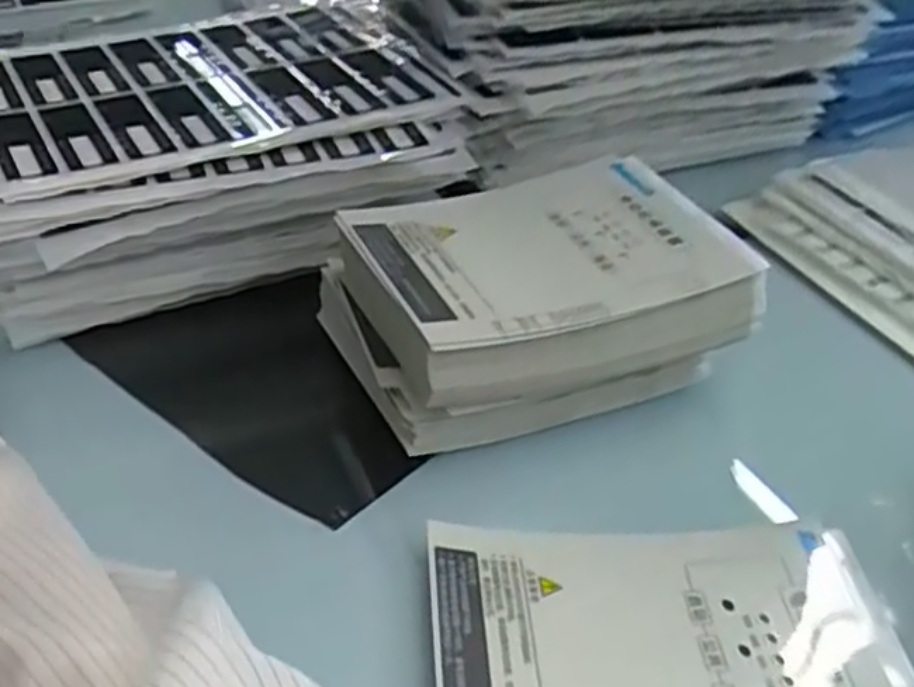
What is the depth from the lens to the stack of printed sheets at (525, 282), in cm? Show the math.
Opposite edges: (372, 324), (753, 249)
True size across the view ~ 21.2 cm
Apparent size = sqrt((753 - 372)**2 + (324 - 249)**2) = 388 px
Focal length ~ 890 px
Depth = focal length * true size / apparent size = 890 * 21.2 / 388 = 48.6 cm
